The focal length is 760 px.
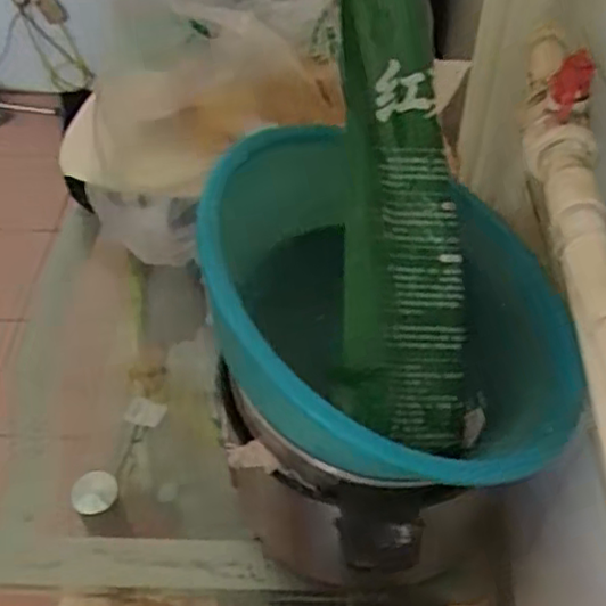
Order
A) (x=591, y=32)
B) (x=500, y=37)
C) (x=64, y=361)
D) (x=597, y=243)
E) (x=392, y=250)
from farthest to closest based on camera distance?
(x=64, y=361)
(x=500, y=37)
(x=591, y=32)
(x=392, y=250)
(x=597, y=243)

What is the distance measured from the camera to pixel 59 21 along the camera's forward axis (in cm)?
207.5

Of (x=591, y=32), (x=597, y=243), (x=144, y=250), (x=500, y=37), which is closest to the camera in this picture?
(x=597, y=243)

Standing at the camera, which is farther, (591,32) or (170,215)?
(170,215)

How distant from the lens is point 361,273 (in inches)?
22.77

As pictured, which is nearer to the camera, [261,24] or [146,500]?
[261,24]

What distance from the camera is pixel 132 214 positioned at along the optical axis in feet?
3.329

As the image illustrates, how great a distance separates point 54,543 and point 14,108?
5.366 feet

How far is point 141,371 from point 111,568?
38.7 cm

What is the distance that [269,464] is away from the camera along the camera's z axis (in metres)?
0.638

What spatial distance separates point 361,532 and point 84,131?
2.275 ft

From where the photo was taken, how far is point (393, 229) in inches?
23.45

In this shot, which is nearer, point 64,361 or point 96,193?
point 96,193

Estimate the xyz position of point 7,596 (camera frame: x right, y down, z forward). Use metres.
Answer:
(-0.492, 0.488, 1.290)

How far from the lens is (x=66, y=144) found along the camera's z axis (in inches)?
42.39

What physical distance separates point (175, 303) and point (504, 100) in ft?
2.787

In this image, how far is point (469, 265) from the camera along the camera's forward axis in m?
0.614

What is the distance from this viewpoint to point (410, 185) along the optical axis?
1.965ft

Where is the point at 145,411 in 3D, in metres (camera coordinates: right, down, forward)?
(-0.223, 0.154, 1.086)

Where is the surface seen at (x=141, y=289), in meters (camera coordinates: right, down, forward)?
(-0.297, -0.025, 1.407)

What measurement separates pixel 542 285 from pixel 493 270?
42 millimetres

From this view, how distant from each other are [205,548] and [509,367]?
39.1 centimetres

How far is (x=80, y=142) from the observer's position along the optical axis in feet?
3.435
